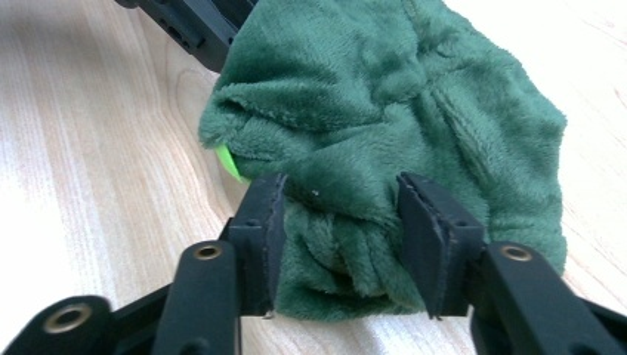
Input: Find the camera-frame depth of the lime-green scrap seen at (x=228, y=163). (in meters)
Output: Roughly 0.101 m.
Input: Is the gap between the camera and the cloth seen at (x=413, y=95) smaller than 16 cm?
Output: Yes
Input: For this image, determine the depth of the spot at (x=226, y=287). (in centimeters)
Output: Depth: 5.7 cm.
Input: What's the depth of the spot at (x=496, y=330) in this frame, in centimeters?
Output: It's 6.4 cm away.
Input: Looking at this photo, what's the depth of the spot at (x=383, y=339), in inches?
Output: The camera is 5.0 in from the spot at (x=383, y=339).
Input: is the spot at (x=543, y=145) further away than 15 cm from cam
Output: No
